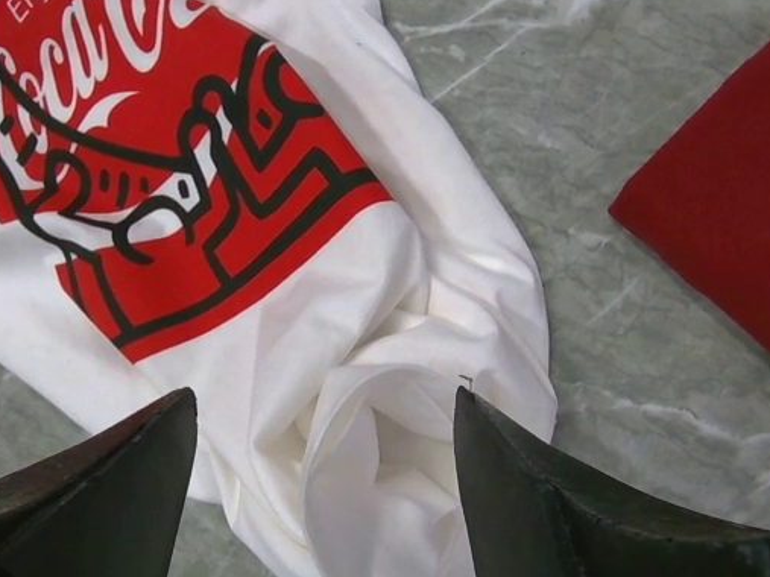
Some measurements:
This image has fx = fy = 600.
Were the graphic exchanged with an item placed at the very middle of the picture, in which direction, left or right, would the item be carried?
left
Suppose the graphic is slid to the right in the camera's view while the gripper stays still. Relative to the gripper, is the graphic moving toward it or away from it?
toward it
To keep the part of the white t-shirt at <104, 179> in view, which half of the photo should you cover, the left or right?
right
